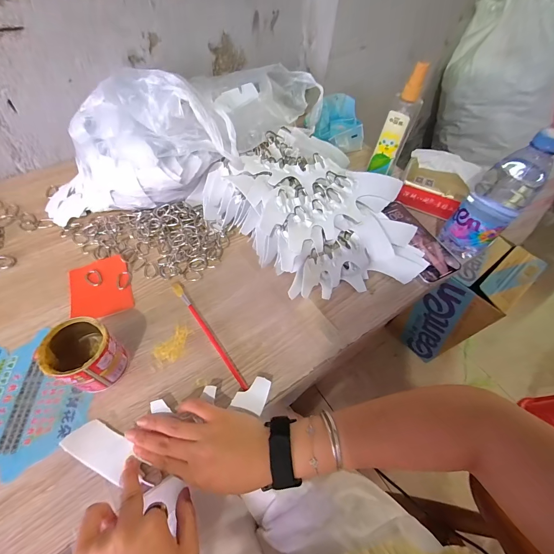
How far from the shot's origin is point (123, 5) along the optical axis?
45.0 cm

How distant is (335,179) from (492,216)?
0.783 feet

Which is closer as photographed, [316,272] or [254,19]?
[316,272]

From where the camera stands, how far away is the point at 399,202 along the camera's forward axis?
508mm

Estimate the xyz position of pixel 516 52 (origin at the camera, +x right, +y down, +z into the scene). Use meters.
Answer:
(0.600, -0.562, 0.731)

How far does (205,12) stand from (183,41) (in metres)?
0.061

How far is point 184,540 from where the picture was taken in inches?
9.32

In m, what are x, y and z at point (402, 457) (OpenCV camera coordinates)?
(0.120, 0.174, 0.278)

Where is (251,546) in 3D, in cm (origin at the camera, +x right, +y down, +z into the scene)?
(-3.7, 38.7, 40.9)

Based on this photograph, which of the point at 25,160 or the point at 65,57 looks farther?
the point at 25,160

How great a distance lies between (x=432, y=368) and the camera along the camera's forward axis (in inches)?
41.98

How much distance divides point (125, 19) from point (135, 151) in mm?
261

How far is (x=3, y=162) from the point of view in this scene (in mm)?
504

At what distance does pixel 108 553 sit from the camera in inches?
7.96

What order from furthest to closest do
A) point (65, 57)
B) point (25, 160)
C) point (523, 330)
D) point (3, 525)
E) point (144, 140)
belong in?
point (523, 330) → point (25, 160) → point (65, 57) → point (144, 140) → point (3, 525)

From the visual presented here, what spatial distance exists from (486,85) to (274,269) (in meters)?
0.870

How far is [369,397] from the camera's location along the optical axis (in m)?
1.043

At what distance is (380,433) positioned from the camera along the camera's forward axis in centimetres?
29.2

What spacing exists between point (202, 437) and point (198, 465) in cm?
2.3

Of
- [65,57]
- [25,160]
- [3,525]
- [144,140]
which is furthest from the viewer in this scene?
[25,160]

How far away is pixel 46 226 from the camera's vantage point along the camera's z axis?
1.532ft

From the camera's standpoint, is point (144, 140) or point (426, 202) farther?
point (426, 202)

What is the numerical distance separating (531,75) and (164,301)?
0.997m
